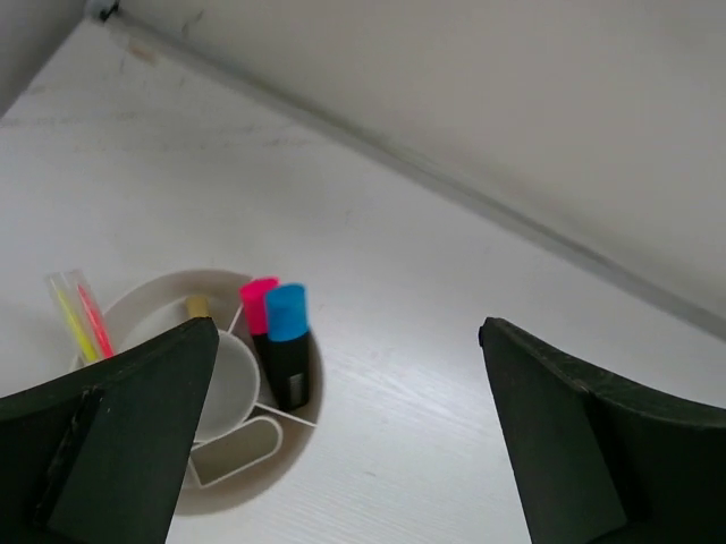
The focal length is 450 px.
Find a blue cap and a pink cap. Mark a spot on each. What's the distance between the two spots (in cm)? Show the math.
Blue cap: pixel (286, 312), depth ≈ 27.3 cm
Pink cap: pixel (253, 291), depth ≈ 27.7 cm
Gap across the image ≈ 2.5 cm
Depth gap = 27.7 - 27.3 = 0.4 cm
Distance = √(gap across the image² + depth gap²) = √(2.5² + 0.4²) = 2.5 cm
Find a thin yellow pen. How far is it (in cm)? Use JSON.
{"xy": [86, 346], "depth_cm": 25.0}
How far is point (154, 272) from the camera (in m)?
0.364
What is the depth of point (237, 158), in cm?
40.9
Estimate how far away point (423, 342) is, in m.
0.413
